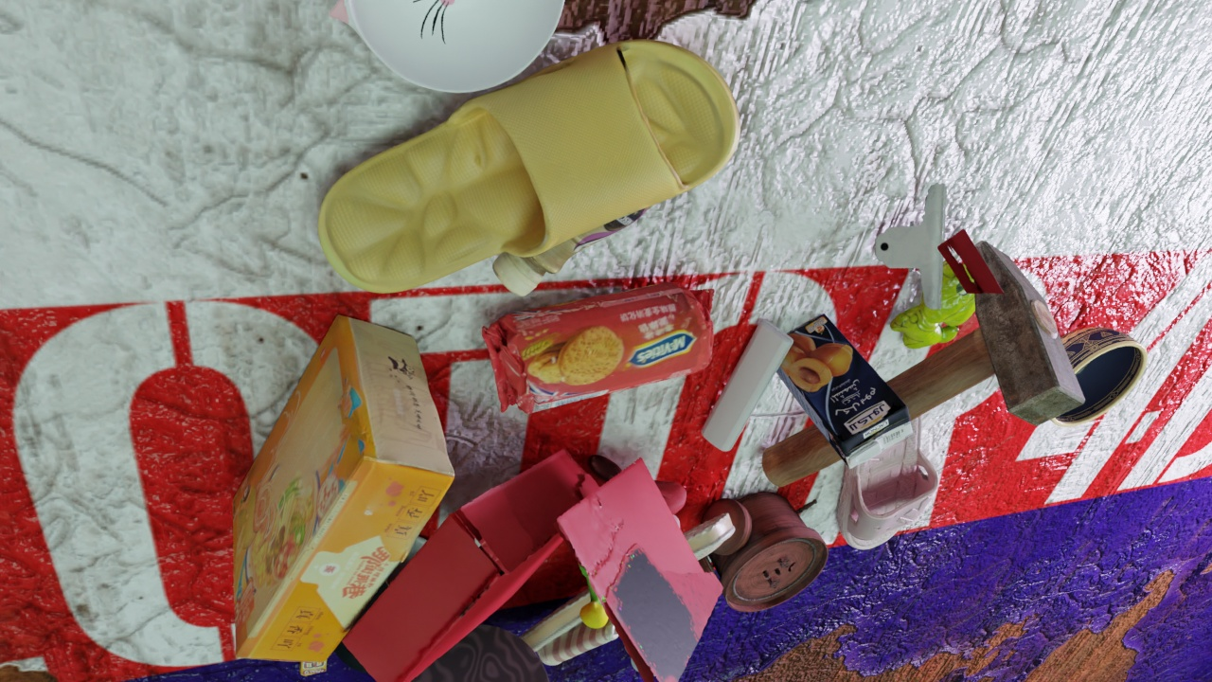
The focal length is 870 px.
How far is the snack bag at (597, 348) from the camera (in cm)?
65.5
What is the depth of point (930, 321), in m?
0.771
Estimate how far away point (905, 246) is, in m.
0.680
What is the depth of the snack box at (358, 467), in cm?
60.7
